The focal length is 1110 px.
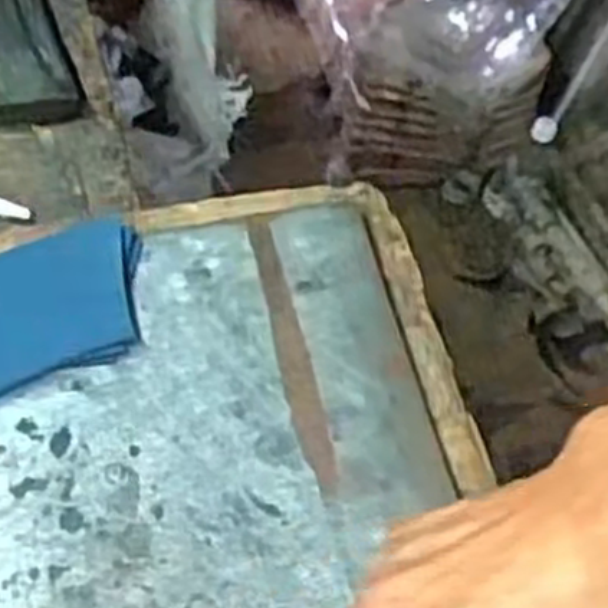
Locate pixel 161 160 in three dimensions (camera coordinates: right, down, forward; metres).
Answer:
(-0.124, -0.126, 0.966)

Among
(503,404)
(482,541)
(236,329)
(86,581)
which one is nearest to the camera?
(482,541)

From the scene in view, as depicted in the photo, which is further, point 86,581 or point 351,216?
point 351,216

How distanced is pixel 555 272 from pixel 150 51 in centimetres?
90.4

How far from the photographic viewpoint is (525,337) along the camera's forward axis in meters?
1.723

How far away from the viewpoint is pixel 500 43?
1.729m

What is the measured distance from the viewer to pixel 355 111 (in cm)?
171.6

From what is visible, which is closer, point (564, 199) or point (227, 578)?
point (227, 578)

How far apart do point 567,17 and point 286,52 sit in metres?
0.515

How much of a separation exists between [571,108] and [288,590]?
152.8 cm

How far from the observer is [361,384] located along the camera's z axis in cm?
46.3

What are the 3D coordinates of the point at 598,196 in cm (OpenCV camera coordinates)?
(45.3, -16.6, 173.9)

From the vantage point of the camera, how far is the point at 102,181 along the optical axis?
57.0cm

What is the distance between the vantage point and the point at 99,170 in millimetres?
577

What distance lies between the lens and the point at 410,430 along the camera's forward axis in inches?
17.90

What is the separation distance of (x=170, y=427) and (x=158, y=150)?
1.842 feet

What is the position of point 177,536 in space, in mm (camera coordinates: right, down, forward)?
(-48, 87, 417)

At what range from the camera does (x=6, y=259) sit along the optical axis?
47.8 centimetres

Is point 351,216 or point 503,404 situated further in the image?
point 503,404

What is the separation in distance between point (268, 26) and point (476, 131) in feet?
1.725

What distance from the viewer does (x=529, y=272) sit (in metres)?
1.775

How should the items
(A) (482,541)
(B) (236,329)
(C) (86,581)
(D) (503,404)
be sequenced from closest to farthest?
(A) (482,541) → (C) (86,581) → (B) (236,329) → (D) (503,404)

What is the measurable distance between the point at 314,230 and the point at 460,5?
1.275 meters
